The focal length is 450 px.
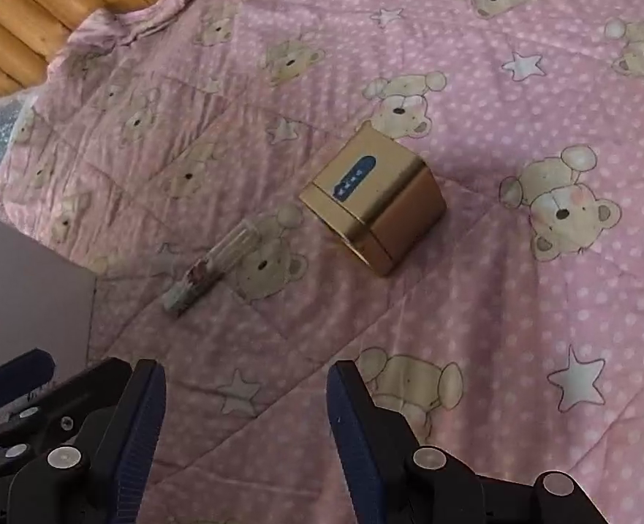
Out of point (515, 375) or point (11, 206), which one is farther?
point (11, 206)

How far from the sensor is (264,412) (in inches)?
9.02

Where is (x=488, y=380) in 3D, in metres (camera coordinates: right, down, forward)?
(0.075, 0.052, 0.185)

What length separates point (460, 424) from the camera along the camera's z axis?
18.3cm

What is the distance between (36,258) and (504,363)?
1.065 ft

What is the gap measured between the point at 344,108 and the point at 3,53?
0.65 m

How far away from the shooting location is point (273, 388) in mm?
233

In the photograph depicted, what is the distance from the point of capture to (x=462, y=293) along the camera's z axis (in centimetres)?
20.8

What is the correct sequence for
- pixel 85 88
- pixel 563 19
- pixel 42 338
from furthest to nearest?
pixel 85 88
pixel 42 338
pixel 563 19

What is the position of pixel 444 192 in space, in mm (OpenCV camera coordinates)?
(67, -37, 237)

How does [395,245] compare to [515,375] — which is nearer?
[515,375]

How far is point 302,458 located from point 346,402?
12.1cm

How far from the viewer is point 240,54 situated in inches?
15.36

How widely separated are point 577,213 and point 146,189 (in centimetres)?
33.0

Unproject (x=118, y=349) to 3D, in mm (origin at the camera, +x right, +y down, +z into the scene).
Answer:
(-146, 65, 298)

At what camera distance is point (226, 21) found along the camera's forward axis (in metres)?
0.42

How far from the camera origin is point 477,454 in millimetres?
173

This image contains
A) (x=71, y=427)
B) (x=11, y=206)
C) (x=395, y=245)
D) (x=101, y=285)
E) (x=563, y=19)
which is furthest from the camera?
(x=11, y=206)

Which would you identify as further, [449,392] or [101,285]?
[101,285]

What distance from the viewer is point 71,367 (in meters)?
0.30

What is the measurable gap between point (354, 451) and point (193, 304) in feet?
0.70

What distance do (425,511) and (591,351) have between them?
0.451 ft

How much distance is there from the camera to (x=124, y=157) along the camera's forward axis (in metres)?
0.41
